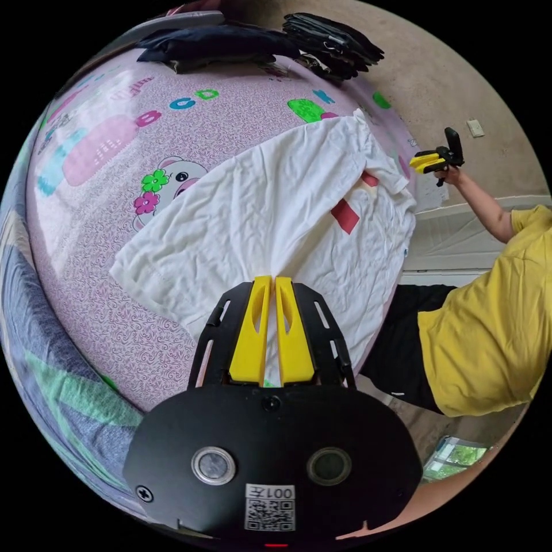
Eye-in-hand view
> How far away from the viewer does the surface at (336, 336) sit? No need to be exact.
8 cm
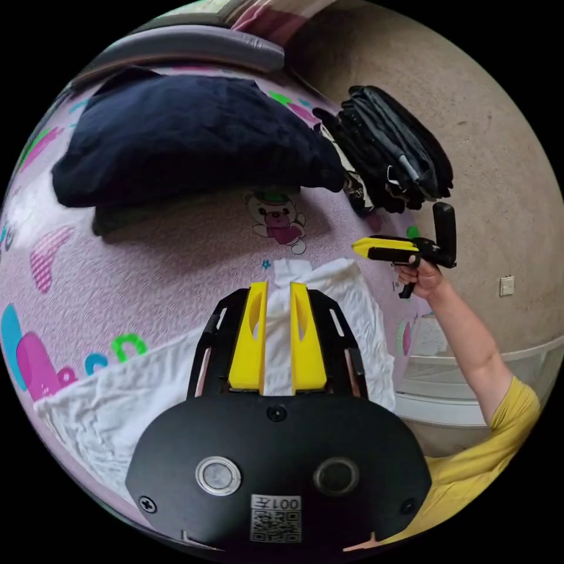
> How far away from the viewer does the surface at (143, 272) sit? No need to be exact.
14 cm
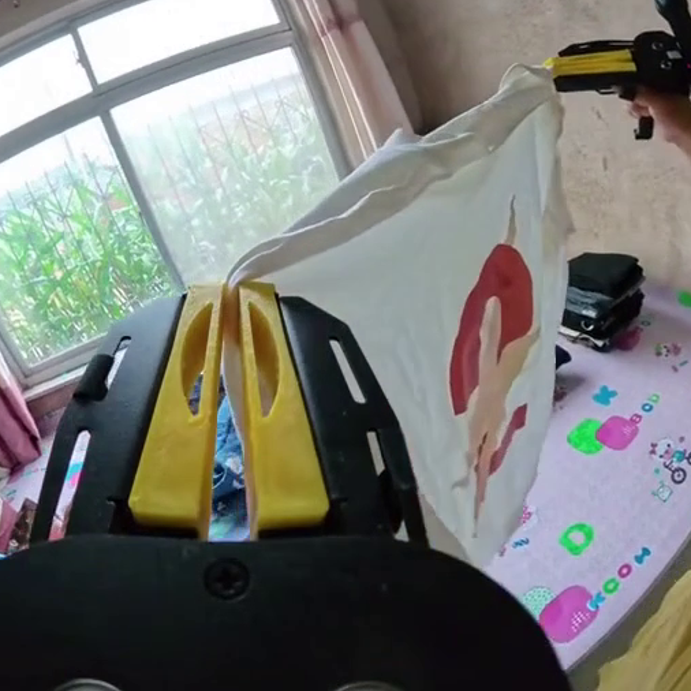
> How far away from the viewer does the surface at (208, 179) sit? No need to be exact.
220 cm
